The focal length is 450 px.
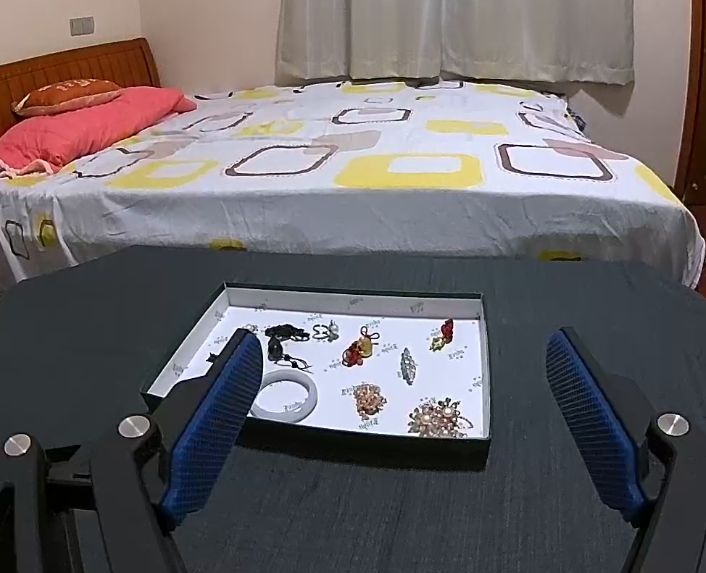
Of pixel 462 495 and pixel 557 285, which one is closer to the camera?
pixel 462 495

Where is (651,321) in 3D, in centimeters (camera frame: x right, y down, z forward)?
(36.9, 5.8, 46.9)

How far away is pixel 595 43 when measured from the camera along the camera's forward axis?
1.549 m

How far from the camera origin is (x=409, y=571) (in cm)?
27.5

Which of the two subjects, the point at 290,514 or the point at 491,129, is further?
the point at 491,129

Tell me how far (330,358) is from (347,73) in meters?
1.789

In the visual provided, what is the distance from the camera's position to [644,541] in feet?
0.160

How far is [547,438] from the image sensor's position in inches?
14.15

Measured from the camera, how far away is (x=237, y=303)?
57.9cm

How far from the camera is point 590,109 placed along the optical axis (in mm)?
1766

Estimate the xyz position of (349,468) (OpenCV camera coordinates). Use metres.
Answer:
(-0.007, 0.157, 0.364)

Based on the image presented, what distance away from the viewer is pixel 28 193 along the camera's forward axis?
94.1 cm

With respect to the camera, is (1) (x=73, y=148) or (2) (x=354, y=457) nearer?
(2) (x=354, y=457)

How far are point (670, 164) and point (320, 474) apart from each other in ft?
7.612

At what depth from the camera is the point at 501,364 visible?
45.4cm

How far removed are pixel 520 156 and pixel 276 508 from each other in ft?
2.517

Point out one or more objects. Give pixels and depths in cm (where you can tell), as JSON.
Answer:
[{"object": "black pendant", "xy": [280, 334], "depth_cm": 52.2}, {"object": "dark cloth-covered table", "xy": [623, 332], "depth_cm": 46.4}, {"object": "white floor", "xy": [474, 325]}, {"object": "white bangle", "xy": [285, 392]}]

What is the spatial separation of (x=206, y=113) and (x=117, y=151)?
0.525m
